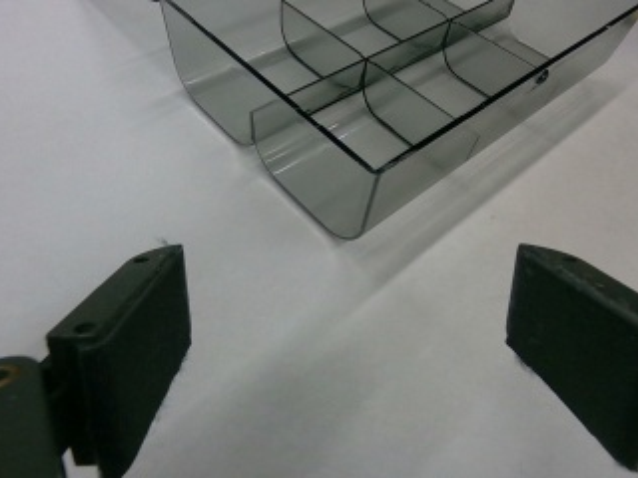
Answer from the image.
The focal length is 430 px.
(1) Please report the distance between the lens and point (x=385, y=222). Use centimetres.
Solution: Roughly 16.7 centimetres.
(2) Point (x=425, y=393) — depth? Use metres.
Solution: 0.130 metres from the camera.
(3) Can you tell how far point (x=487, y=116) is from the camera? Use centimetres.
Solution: 15.1 centimetres.
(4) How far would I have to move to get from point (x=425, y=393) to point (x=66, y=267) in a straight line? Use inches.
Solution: ~4.9 inches
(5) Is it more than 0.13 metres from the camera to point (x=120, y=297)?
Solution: no
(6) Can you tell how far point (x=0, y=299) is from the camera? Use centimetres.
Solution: Approximately 13.5 centimetres.
